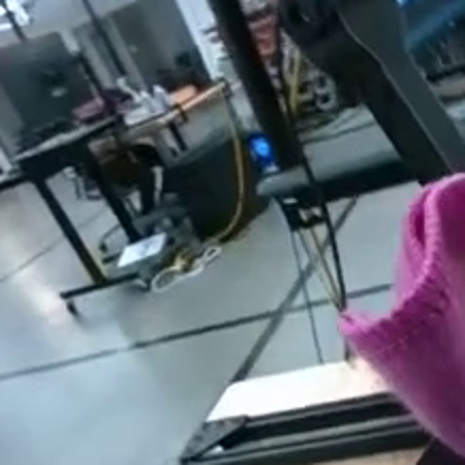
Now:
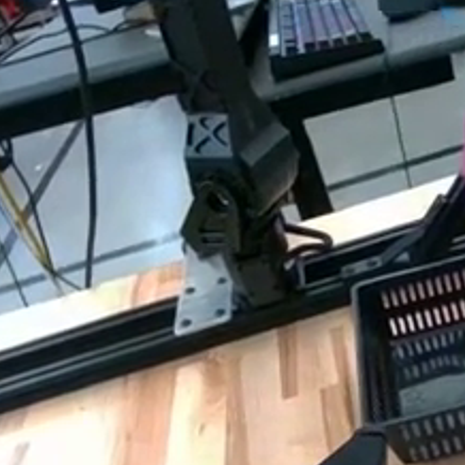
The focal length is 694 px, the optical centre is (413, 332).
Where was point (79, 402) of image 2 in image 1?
out of view
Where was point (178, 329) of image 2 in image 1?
hidden
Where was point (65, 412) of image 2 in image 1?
out of view
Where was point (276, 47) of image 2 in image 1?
out of view
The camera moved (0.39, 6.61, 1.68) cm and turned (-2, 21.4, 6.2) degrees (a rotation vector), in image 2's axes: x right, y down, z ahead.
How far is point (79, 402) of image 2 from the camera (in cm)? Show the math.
Same point in image 1: out of view, so can't triangulate
Estimated depth ≈ 56.5 cm
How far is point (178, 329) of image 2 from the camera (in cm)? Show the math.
Same point in image 1: hidden, so can't triangulate
Estimated depth ≈ 57.9 cm
